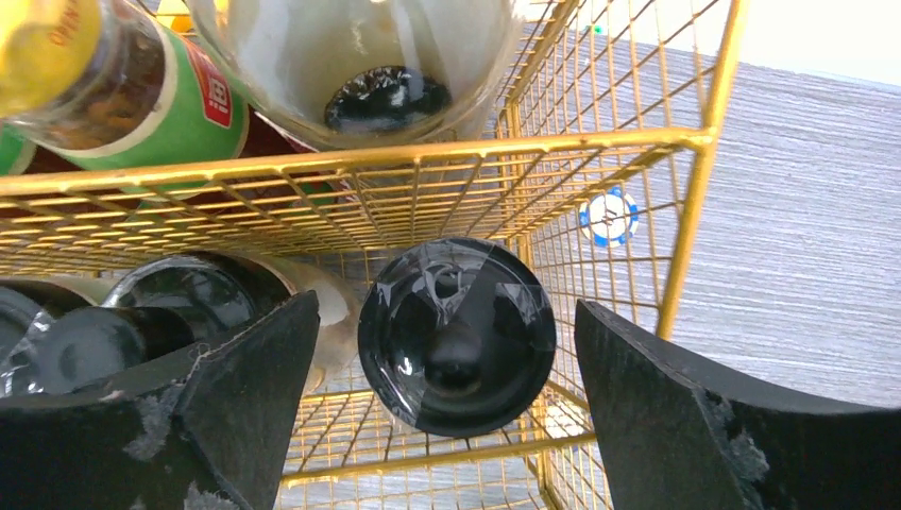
(1) If depth is the z coordinate along the optical axis, pointing away from the lens, is the depth of the small bottle at (35, 300) lower than that of the bottle cap at (48, 27)?
Solution: no
(2) Suppose a depth sensor read the small bottle at (35, 300) as exactly as far away as the bottle cap at (48, 27), and the reading for the bottle cap at (48, 27) was accurate. Was the reading for the small bottle at (35, 300) too high or too low?
Solution: too low
